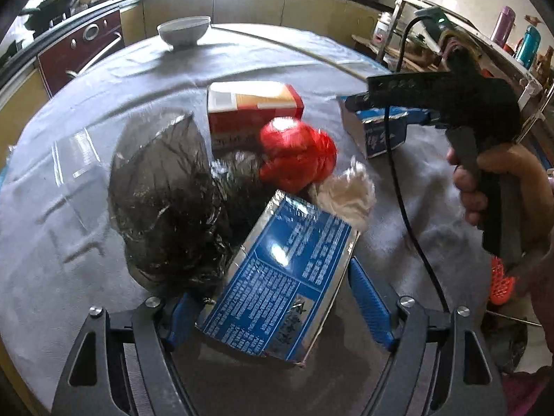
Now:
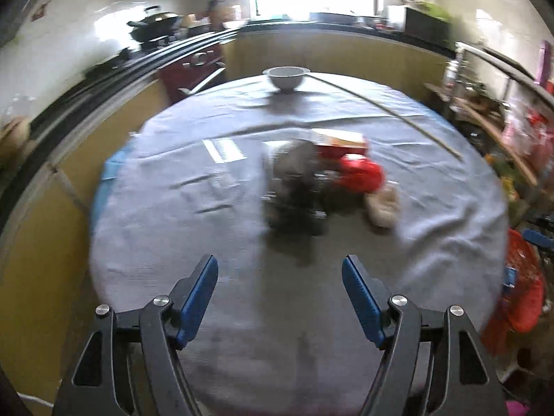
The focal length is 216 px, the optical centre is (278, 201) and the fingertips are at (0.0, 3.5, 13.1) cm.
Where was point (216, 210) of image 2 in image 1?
[84, 254]
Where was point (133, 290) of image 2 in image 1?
out of view
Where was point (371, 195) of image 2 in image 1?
[322, 190]
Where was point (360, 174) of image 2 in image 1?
[298, 155]
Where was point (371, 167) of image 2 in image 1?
[314, 140]
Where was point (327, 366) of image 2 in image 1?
out of view
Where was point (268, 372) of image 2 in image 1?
out of view
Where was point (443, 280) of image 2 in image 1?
[435, 289]
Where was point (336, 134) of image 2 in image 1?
[247, 88]
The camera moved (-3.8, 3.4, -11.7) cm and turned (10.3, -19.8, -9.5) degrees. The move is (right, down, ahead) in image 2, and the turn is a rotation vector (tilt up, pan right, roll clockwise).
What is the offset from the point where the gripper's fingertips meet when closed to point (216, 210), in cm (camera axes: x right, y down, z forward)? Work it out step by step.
In image 1: (84, 254)
Lens distortion: large, but it mostly cancels out here
With the camera's turn undone = (84, 254) rotated by (-10.3, 19.8, 9.5) degrees = (178, 259)
Parallax in y = 259 − 210 = 49 px
Pixels from centre = 259 − 201 = 58 px
Depth = (focal length × move down − pixels from centre × move ahead) / parallax = (216 × 3.4 − 58 × (-11.7)) / 49 = (734.4 − (-678.6)) / 49 = 1413 / 49 = 28.8 cm
Right of the camera = (x − centre x) × depth / focal length = (216 − 278) × 28.8 / 216 = -8.3 cm
Down from the camera = (y − centre y) × depth / focal length = (210 − 201) × 28.8 / 216 = 1.2 cm
Offset = (right, down, depth) − fingertips = (-8.3, 1.2, 28.8) − (0.0, 3.5, 13.1) = (-8.3, -2.3, 15.7) cm
Would the fingertips close on that exact spot? no
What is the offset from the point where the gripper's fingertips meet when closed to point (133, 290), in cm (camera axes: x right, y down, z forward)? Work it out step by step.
In image 1: out of view, so can't triangulate
Estimated depth ≈ 20.2 cm
Right of the camera ≈ -17.5 cm
Down from the camera ≈ 10.8 cm
Offset = (right, down, depth) − fingertips = (-17.5, 10.8, 20.2) − (0.0, 3.5, 13.1) = (-17.5, 7.3, 7.1) cm
Would the fingertips close on that exact spot? no
